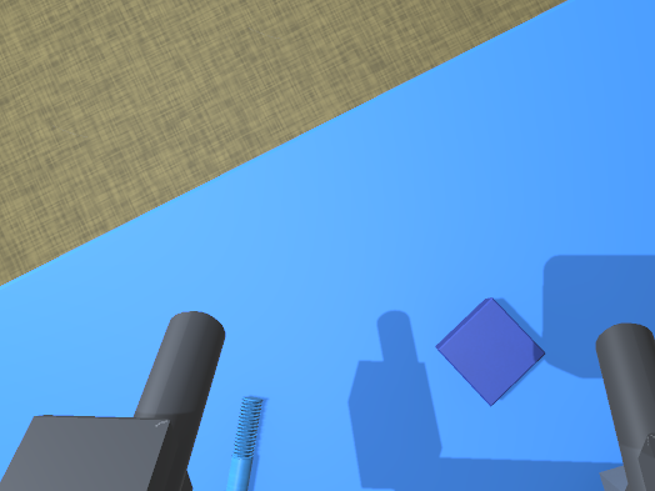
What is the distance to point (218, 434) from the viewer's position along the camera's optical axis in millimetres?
274

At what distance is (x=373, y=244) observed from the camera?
0.898 feet

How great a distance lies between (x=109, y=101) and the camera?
48.22 inches

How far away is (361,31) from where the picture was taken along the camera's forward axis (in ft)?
3.887

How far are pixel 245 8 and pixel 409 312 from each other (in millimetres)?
1052

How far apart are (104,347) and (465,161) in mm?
158

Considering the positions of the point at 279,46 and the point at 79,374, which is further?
the point at 279,46

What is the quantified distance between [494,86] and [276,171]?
0.306ft

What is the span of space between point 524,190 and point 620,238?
41mm

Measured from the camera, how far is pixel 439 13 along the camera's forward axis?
1.172 meters

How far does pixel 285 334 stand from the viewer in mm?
274

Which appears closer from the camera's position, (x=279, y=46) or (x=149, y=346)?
(x=149, y=346)

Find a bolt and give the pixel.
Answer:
(241, 462)

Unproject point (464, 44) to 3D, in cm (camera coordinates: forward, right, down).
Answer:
(116.2, 23.1, -34.1)

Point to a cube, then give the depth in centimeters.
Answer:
(490, 350), 23.9 centimeters

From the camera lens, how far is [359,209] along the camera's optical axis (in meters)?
0.276

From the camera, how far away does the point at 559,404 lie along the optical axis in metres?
0.259

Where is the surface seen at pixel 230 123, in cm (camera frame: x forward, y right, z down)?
(119.6, -16.1, -20.6)
